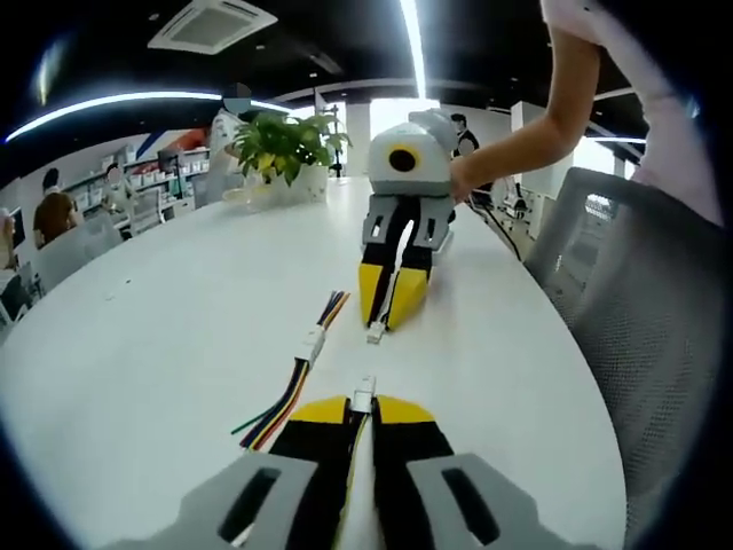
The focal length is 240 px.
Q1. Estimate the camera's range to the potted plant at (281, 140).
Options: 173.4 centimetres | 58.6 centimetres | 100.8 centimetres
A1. 58.6 centimetres

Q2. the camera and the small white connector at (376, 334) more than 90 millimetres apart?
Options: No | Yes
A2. Yes

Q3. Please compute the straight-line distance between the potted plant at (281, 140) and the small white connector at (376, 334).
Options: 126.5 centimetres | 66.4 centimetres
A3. 66.4 centimetres

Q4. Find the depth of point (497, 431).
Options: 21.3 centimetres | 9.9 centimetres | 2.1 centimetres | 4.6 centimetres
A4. 9.9 centimetres

